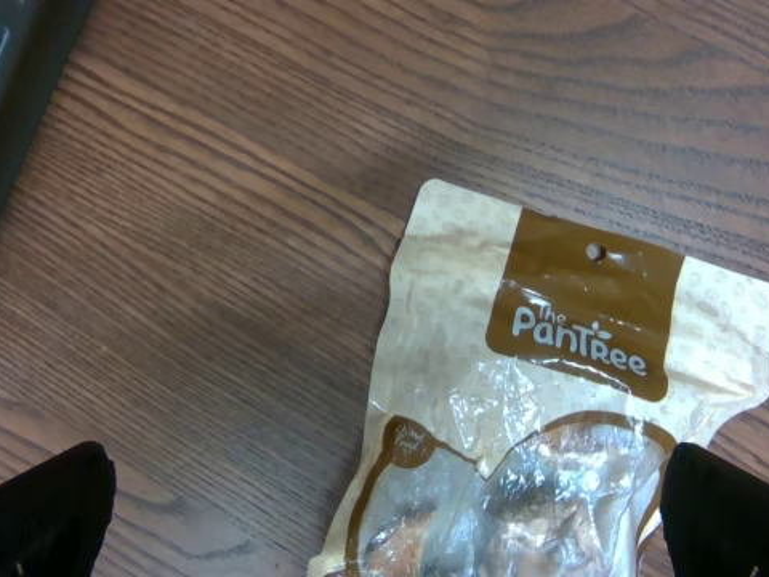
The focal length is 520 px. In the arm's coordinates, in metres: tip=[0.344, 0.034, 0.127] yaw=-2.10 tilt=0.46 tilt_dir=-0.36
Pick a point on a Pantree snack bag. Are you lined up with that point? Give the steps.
Pantree snack bag: at (579, 345)
Where the gripper would land: (402, 370)
Gap right in the picture ≈ 0.068 m
Gap up in the picture ≈ 0.013 m
Picture right, in the arm's axes = (cos(yaw), sin(yaw)) = (cos(-2.10), sin(-2.10)) = (-0.505, -0.863)
Picture up, in the arm's axes = (-sin(yaw), cos(yaw)) = (0.863, -0.505)
Move = gap right × picture right + gap up × picture up = 0.068 × (-0.505, -0.863) + 0.013 × (0.863, -0.505) = (-0.023, -0.065) m
Target = tip + move = (0.344, 0.034) + (-0.023, -0.065) = (0.321, -0.031) m
Length of the move = √((-0.023)² + (-0.065)²) = 0.069 m
Lined up (within 0.02 m)? 0.069 ≥ 0.02, so no
